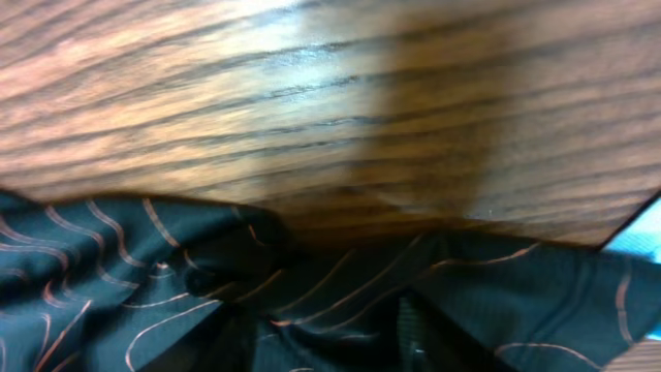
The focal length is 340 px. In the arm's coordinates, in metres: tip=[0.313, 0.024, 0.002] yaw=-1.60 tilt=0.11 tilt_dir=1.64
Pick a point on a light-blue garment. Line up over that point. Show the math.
Light-blue garment: pixel (636, 242)
Going straight down, the gripper lands at: (326, 307)
Offset right in the picture: about 0.078 m
Offset up in the picture: about 0.022 m
Picture right, in the arm's axes = (cos(yaw), sin(yaw)) = (cos(-1.60), sin(-1.60)) = (-0.029, -1.000)
Picture up, in the arm's axes = (-sin(yaw), cos(yaw)) = (1.000, -0.029)
Move = offset right * picture right + offset up * picture up = 0.078 * (-0.029, -1.000) + 0.022 * (1.000, -0.029) = (0.020, -0.079) m
Goal = tip + move = (0.313, 0.024) + (0.020, -0.079) = (0.333, -0.055) m
Length of the move = sqrt(0.020^2 + (-0.079)^2) = 0.081 m
Lined up already (within 0.02 m)? 0.081 >= 0.02, so no
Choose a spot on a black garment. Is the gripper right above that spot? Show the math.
Black garment: pixel (152, 284)
Going straight down, the gripper lands at: (326, 307)
Offset right in the picture: about -0.057 m
Offset up in the picture: about -0.003 m
Picture right, in the arm's axes = (cos(yaw), sin(yaw)) = (cos(-1.60), sin(-1.60)) = (-0.029, -1.000)
Picture up, in the arm's axes = (-sin(yaw), cos(yaw)) = (1.000, -0.029)
Move = offset right * picture right + offset up * picture up = -0.057 * (-0.029, -1.000) + (-0.003) * (1.000, -0.029) = (-0.001, 0.057) m
Goal = tip + move = (0.313, 0.024) + (-0.001, 0.057) = (0.312, 0.081) m
Length of the move = sqrt((-0.001)^2 + 0.057^2) = 0.057 m
Lined up (within 0.02 m)? 0.057 >= 0.02, so no
